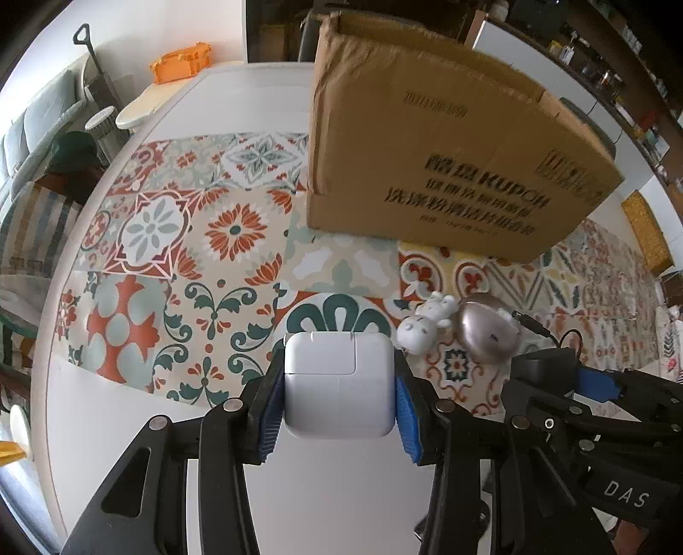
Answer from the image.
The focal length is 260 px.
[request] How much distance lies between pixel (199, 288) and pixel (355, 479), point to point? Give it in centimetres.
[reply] 17.9 cm
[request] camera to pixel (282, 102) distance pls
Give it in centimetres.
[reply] 30.0 cm
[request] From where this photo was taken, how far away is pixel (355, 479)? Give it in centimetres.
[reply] 14.4 cm
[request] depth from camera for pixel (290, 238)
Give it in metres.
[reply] 0.209 m
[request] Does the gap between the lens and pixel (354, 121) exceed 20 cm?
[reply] No
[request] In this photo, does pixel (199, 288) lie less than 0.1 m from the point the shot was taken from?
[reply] No
